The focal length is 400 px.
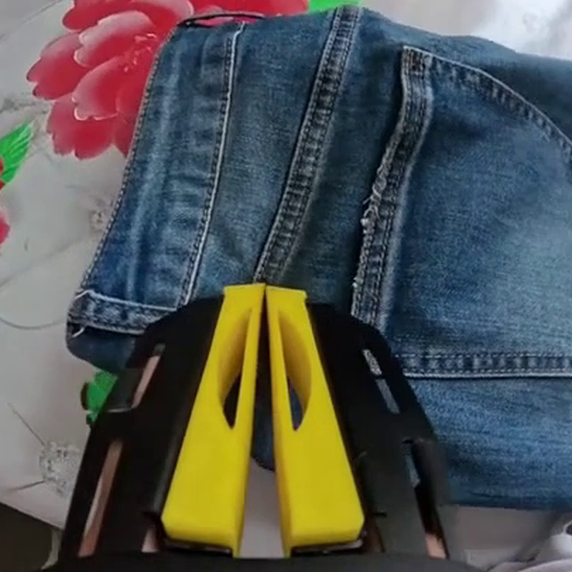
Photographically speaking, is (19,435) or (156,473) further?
(19,435)

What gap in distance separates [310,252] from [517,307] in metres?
0.11

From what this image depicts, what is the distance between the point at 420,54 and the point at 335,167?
3.01 inches

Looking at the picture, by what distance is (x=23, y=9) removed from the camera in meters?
0.27

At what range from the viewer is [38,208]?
0.23 m

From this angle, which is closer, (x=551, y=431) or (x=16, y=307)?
(x=551, y=431)

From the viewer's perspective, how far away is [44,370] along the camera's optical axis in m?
0.20

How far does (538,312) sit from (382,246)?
3.65 inches

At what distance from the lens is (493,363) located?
0.572ft

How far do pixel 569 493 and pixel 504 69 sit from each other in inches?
9.13

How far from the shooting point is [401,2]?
0.27 metres

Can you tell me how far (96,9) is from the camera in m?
0.27

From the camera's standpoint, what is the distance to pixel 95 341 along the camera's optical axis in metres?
0.16

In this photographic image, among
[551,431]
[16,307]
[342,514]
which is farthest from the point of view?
[16,307]

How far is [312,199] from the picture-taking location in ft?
0.62

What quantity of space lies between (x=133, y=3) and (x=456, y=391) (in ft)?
1.18

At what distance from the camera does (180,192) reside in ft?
0.62

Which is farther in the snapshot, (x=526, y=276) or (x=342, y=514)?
(x=526, y=276)

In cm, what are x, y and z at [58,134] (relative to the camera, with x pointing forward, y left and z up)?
(24.2, 16.0, 10.8)

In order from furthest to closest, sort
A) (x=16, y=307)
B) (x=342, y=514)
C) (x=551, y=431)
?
1. (x=16, y=307)
2. (x=551, y=431)
3. (x=342, y=514)

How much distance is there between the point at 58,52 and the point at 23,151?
93 mm

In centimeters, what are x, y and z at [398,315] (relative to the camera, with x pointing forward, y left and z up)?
(17.9, -5.2, -1.3)

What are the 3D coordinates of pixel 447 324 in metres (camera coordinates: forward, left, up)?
(0.177, -0.075, -0.018)
